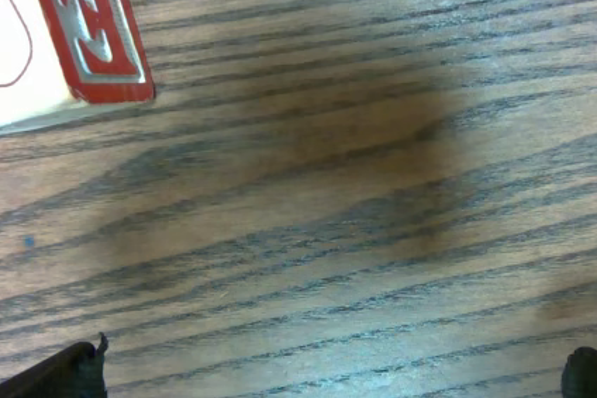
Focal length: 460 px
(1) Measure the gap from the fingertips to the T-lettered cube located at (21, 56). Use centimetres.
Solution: 8.1 centimetres
